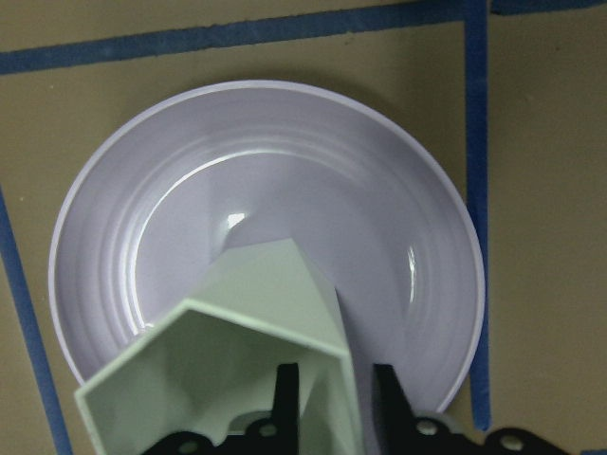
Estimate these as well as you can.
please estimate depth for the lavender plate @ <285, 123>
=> 0.197 m
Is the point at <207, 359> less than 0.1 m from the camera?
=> No
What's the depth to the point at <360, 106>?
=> 0.183 m
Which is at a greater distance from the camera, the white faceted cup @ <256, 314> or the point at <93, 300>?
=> The point at <93, 300>
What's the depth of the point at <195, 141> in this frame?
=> 0.201 m
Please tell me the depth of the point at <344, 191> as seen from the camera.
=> 0.208 m
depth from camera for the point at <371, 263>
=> 0.216 m
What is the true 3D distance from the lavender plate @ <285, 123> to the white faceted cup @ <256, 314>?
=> 0.086 m
